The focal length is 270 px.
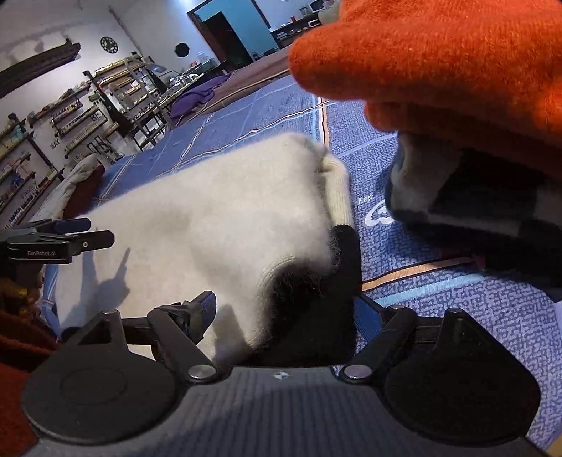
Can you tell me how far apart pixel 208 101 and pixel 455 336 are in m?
1.210

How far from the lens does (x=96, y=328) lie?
0.227 ft

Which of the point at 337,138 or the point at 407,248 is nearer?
the point at 407,248

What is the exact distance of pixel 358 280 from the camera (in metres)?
0.152

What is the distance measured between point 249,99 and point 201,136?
141 mm

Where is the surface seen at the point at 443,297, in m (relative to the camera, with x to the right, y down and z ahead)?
(0.086, 0.037, 0.119)

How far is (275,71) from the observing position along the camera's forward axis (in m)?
0.929

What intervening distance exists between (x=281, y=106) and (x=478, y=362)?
478 millimetres

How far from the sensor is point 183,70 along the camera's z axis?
4.463 meters

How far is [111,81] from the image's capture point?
3.363 meters

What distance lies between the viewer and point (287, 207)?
15.6 centimetres

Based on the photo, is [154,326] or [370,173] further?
[370,173]

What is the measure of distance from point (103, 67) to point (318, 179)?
5.118m

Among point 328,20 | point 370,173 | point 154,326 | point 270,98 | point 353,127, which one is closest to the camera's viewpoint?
point 154,326

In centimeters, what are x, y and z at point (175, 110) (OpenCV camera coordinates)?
(-50.6, -56.3, 111.3)

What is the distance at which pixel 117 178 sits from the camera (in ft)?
2.203

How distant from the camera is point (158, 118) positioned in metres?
3.877

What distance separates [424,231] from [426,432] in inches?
5.26

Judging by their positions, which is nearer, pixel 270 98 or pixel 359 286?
pixel 359 286

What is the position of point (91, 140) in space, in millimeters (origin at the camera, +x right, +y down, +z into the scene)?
(-2658, -1227, 2888)

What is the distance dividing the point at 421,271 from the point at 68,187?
74.7cm

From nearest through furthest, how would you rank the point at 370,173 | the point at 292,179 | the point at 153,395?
1. the point at 153,395
2. the point at 292,179
3. the point at 370,173

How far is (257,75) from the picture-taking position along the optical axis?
96.0 centimetres
